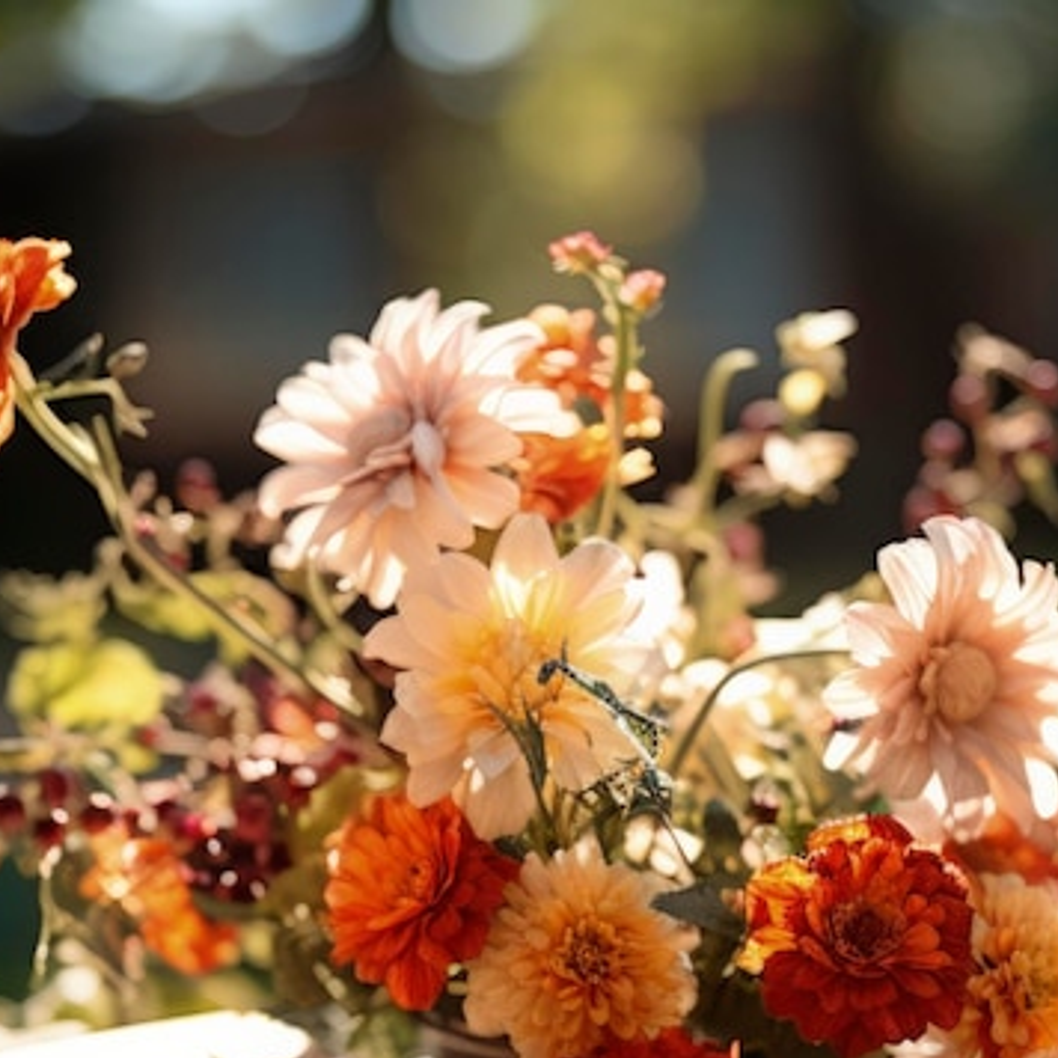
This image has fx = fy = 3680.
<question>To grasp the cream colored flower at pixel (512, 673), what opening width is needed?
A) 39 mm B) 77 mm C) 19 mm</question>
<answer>B) 77 mm</answer>
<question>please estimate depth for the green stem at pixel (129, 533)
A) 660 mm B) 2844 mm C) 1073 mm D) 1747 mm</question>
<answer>C) 1073 mm</answer>
